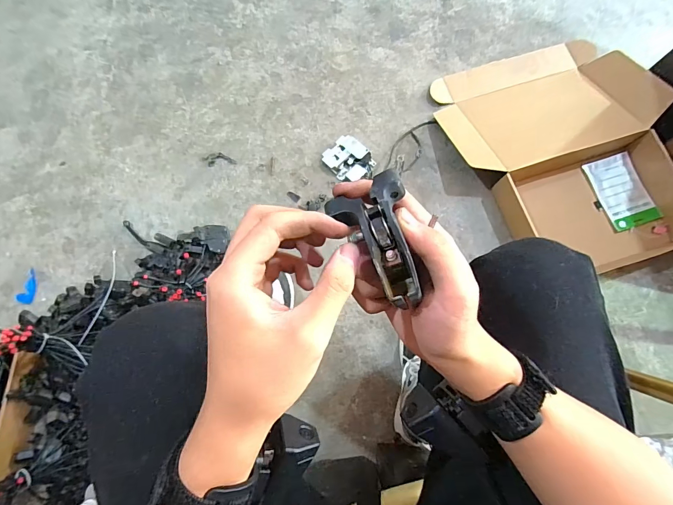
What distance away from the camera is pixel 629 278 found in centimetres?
80.9

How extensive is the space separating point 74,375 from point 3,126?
69.2 cm

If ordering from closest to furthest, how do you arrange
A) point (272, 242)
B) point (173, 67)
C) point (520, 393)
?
1. point (272, 242)
2. point (520, 393)
3. point (173, 67)

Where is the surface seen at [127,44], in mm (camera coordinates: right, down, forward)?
(-579, -577, 955)

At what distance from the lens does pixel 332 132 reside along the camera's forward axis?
88.5cm

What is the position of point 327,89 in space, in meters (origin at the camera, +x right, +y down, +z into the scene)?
(-0.024, -0.429, 0.907)

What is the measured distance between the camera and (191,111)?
0.90 metres

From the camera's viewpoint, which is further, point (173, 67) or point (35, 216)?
point (173, 67)

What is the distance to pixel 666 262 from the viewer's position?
0.81 metres

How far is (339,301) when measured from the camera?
0.590 feet

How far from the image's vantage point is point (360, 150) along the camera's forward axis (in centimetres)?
83.3

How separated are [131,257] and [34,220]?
0.27 meters

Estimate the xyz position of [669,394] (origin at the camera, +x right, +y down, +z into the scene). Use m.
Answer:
(0.474, 0.203, 0.491)

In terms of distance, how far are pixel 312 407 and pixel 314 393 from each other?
28 mm

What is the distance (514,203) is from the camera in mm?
777

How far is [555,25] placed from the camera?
0.95 meters

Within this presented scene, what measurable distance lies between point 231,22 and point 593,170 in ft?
3.38

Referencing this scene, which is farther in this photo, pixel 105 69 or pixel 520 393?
pixel 105 69

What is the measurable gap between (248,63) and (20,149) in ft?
2.08

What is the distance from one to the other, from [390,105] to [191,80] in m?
0.53

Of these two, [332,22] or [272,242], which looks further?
[332,22]

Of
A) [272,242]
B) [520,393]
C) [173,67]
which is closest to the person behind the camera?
[272,242]

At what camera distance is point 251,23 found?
0.95 meters
